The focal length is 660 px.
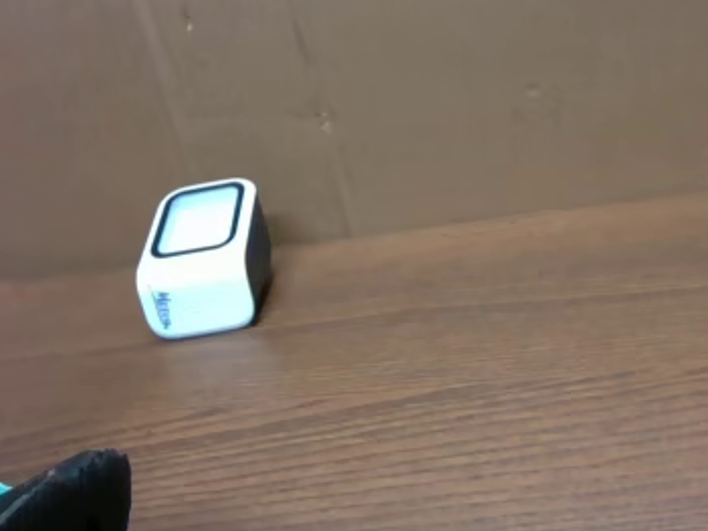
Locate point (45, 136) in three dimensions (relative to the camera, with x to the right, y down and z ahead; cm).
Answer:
(-30.4, -12.9, 68.7)

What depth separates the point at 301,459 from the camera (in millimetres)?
386

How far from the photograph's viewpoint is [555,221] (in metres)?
0.582

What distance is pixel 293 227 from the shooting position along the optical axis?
0.672m

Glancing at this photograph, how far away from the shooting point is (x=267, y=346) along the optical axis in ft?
1.667

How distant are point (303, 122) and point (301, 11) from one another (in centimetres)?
9.9

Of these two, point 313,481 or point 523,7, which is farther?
point 523,7

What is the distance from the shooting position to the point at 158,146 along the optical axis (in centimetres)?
66.3

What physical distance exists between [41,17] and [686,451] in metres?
0.637

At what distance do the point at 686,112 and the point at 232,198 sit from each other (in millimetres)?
399

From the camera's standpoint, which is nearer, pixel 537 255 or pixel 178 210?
pixel 537 255

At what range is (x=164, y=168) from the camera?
67.4 centimetres

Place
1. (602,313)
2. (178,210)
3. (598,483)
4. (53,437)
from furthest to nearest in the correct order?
1. (178,210)
2. (53,437)
3. (602,313)
4. (598,483)

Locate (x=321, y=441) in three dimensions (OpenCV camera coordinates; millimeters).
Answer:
(-18, 104, 396)

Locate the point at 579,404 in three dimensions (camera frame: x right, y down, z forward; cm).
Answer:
(12.9, 8.0, 36.4)

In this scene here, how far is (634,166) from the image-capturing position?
0.565 metres

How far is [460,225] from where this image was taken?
62.3cm

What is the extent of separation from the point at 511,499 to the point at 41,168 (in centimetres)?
59.3

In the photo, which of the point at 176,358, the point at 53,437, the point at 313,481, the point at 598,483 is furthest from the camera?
the point at 176,358

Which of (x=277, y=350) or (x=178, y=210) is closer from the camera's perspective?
(x=277, y=350)

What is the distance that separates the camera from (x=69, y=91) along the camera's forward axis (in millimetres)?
658

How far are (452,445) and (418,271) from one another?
0.709ft

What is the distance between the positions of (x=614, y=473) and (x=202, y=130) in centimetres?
48.7
